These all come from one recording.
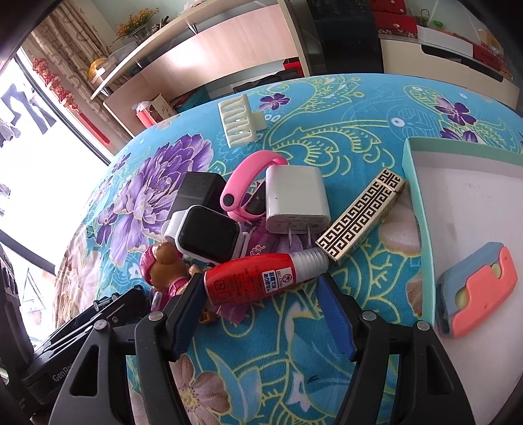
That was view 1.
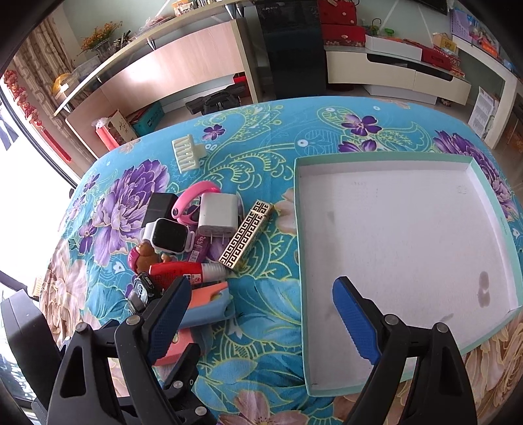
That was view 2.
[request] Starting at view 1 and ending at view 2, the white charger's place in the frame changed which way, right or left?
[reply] left
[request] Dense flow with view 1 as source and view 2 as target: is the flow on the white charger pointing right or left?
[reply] left
